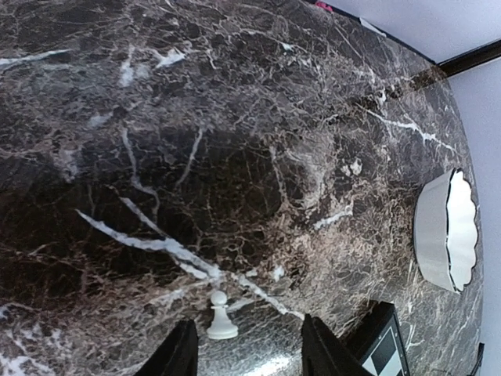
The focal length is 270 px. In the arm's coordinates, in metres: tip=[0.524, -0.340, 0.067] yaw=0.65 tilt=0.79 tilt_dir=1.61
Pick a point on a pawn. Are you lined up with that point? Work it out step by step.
Pawn: pixel (221, 329)
Spot straight below the gripper: (207, 307)
Error right in the picture ≈ 0.007 m
Error up in the picture ≈ -0.011 m
Picture right, in the arm's axes = (cos(yaw), sin(yaw)) = (cos(0.65), sin(0.65)) = (0.796, 0.605)
Picture up, in the arm's axes = (-sin(yaw), cos(yaw)) = (-0.605, 0.796)
Move = error right × picture right + error up × picture up = 0.007 × (0.796, 0.605) + (-0.011) × (-0.605, 0.796) = (0.012, -0.005) m
Target = tip + move = (0.524, -0.340) + (0.012, -0.005) = (0.536, -0.345) m
Distance to move = √(0.012² + (-0.005)²) = 0.013 m
Lined up (within 0.02 m)? 0.013 < 0.02, so yes
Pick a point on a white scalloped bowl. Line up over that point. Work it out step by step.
White scalloped bowl: pixel (446, 234)
Spot straight below the gripper: (207, 307)
Error right in the picture ≈ 0.206 m
Error up in the picture ≈ 0.030 m
Picture right, in the arm's axes = (cos(yaw), sin(yaw)) = (cos(0.65), sin(0.65)) = (0.796, 0.605)
Picture up, in the arm's axes = (-sin(yaw), cos(yaw)) = (-0.605, 0.796)
Move = error right × picture right + error up × picture up = 0.206 × (0.796, 0.605) + 0.030 × (-0.605, 0.796) = (0.146, 0.149) m
Target = tip + move = (0.524, -0.340) + (0.146, 0.149) = (0.670, -0.191) m
Distance to move = √(0.146² + 0.149²) = 0.209 m
Lined up before the move (within 0.02 m)? 0.209 ≥ 0.02, so no
